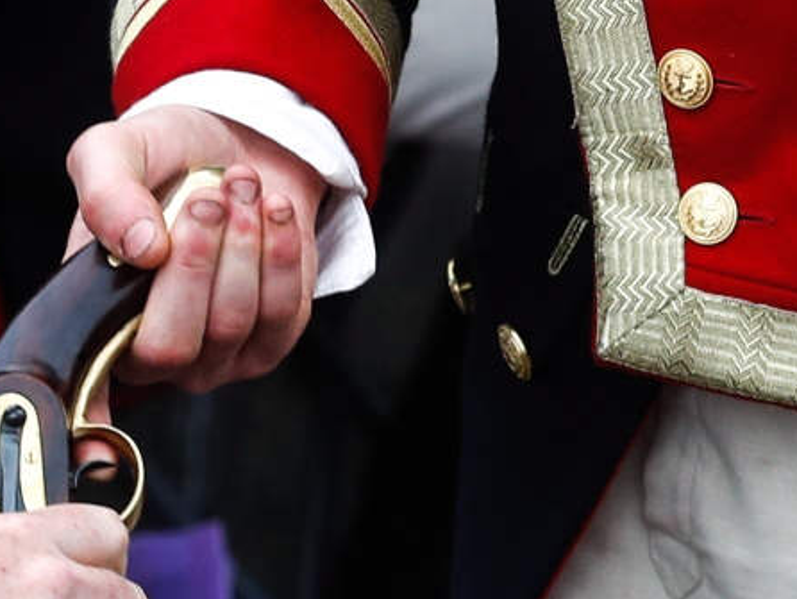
Guess how far pixel (769, 458) is from the lens. Give it in feet. Answer: Somewhere near 5.0ft.
Depth reading at the white shirt cuff seen at (302, 143), in feet? Answer: 5.3ft from the camera.
For this image, determine the depth of the red cuff seen at (265, 47). Give it in feet. Answer: Estimated at 5.3ft.
Depth reading at pixel (186, 31), in feet? Answer: Roughly 5.4ft from the viewpoint.
Say the depth of pixel (671, 313). Give it in feet. Answer: 4.9ft or so.
How far does the camera sit from pixel (622, 83), in feet? Answer: About 4.9ft from the camera.
Kindly provide the distance between the white shirt cuff seen at (302, 143) and pixel (671, 313). Give it in feet. Answer: They're about 0.6ft apart.
